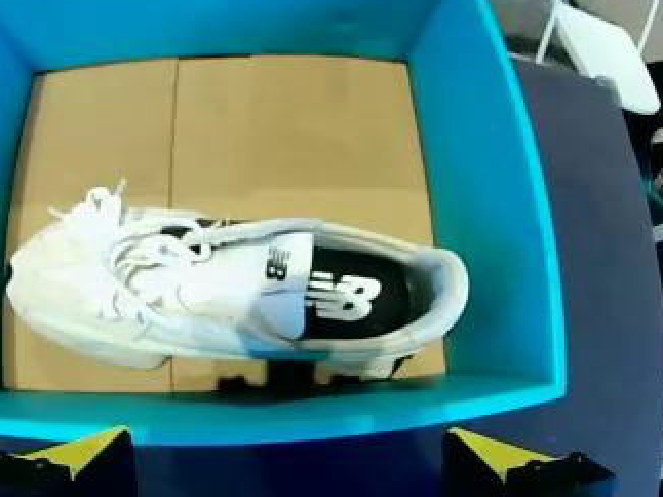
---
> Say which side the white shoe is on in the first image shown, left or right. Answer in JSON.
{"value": "left"}
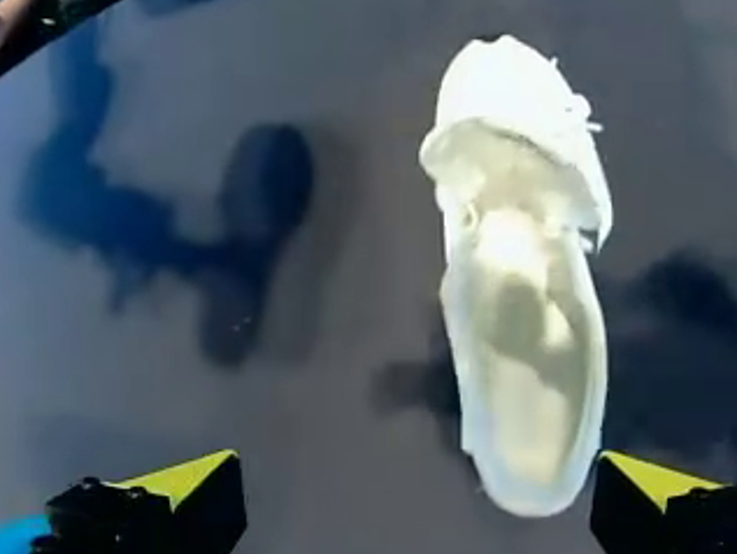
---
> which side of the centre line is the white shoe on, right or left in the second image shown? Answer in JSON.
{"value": "right"}
